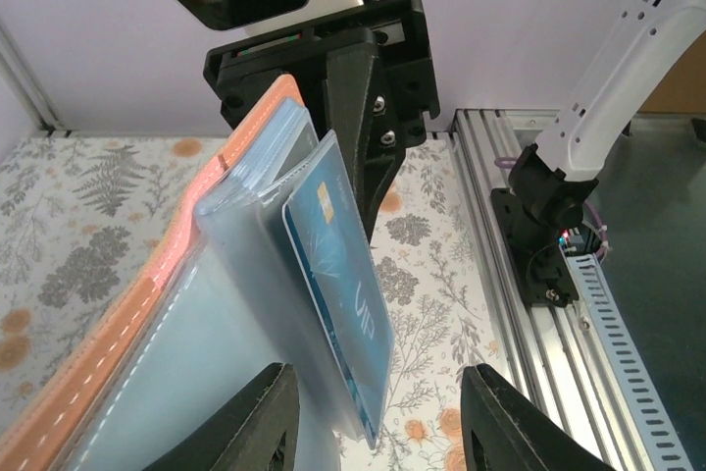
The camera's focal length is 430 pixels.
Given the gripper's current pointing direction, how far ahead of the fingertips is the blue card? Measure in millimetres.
Approximately 35mm.

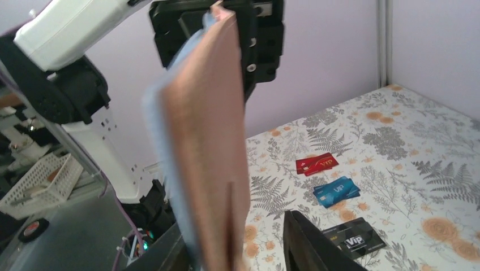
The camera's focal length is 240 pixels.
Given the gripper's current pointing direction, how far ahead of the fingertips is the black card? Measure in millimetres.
Approximately 252mm.

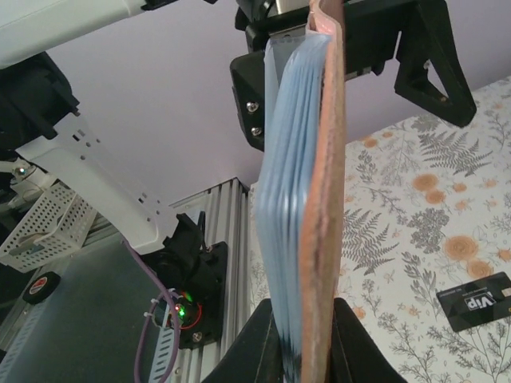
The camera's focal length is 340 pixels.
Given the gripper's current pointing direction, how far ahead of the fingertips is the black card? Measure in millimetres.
Approximately 239mm.

